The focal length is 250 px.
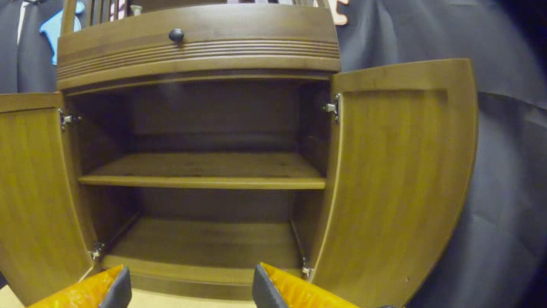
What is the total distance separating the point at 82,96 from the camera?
418 millimetres

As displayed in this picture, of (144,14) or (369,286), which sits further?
(144,14)

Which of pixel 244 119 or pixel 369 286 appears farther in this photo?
pixel 244 119

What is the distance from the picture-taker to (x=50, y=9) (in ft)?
2.014

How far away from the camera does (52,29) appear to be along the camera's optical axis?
25.36 inches

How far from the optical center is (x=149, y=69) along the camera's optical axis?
0.369m

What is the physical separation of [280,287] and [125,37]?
0.488 m

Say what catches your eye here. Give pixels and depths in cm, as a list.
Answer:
- cabinet [197,44]: 37.3 cm

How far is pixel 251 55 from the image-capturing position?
38.7 centimetres

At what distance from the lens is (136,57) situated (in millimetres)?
362

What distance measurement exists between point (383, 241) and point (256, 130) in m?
0.561

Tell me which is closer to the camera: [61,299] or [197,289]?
[61,299]

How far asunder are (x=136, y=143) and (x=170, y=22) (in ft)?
1.665

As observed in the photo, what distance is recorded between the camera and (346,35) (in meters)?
0.943

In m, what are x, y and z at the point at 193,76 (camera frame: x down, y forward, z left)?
(-0.153, 0.388, 0.128)

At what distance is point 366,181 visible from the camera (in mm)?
342

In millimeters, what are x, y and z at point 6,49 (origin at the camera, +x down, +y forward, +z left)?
(-594, 478, 1051)

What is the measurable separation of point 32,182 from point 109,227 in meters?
0.333
